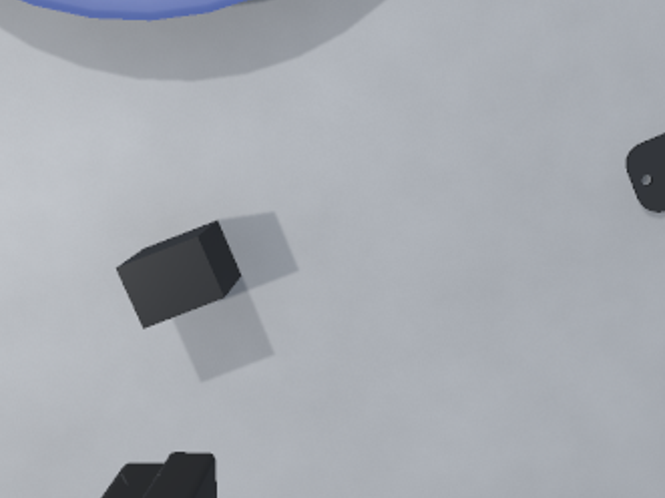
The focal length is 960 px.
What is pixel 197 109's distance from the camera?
342 millimetres

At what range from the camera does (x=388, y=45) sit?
33.2 cm

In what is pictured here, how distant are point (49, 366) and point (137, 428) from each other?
3.9 centimetres

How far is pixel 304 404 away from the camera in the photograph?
1.179 ft

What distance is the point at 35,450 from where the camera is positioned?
1.215ft

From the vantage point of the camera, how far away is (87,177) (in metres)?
0.349

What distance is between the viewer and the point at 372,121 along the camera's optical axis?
0.338 metres

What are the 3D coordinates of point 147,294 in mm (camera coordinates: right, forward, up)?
(-59, 321, -14)

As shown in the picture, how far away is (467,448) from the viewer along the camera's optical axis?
358 mm

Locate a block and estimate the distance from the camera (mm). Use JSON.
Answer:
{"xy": [179, 274], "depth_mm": 319}

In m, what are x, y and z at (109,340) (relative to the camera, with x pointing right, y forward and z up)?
(-0.080, 0.360, -0.033)

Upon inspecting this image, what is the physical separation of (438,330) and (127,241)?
0.379ft

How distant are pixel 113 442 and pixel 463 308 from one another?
13.8cm

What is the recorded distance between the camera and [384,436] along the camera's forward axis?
36.0 cm
